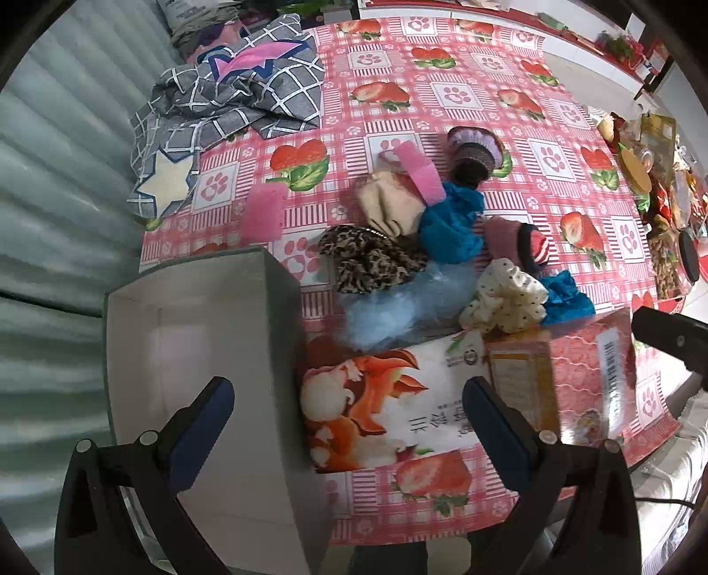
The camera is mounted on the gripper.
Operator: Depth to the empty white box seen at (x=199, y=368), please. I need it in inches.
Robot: 10.8 in
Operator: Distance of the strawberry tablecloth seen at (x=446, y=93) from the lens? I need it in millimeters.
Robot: 309 mm
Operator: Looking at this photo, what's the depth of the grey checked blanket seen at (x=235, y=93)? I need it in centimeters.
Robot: 27.4 cm
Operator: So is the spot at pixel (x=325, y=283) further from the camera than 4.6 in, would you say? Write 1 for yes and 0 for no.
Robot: 1
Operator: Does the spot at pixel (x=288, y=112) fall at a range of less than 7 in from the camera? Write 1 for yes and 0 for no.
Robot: 0
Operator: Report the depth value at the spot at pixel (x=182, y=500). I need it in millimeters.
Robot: 244 mm
